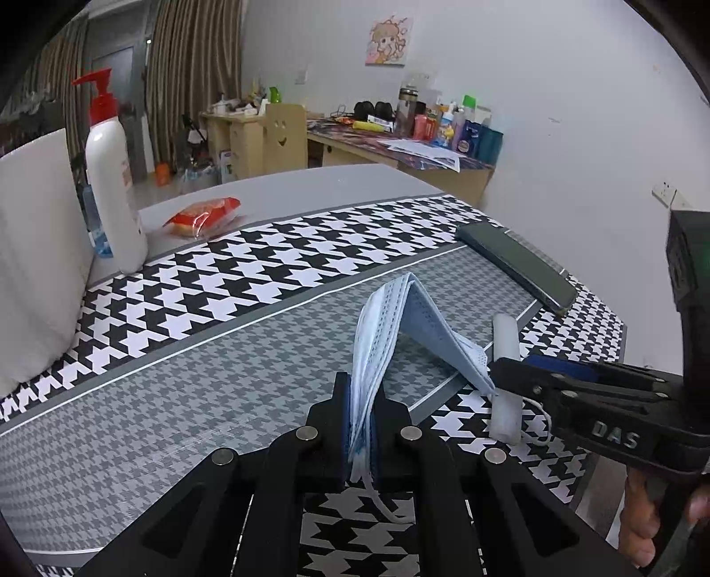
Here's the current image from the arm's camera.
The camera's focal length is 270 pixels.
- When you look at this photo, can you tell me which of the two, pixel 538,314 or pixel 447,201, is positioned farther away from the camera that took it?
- Pixel 447,201
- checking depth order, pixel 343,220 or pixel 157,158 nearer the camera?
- Pixel 343,220
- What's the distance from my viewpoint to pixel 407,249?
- Approximately 10.5 in
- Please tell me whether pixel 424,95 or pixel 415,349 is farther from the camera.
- Pixel 424,95
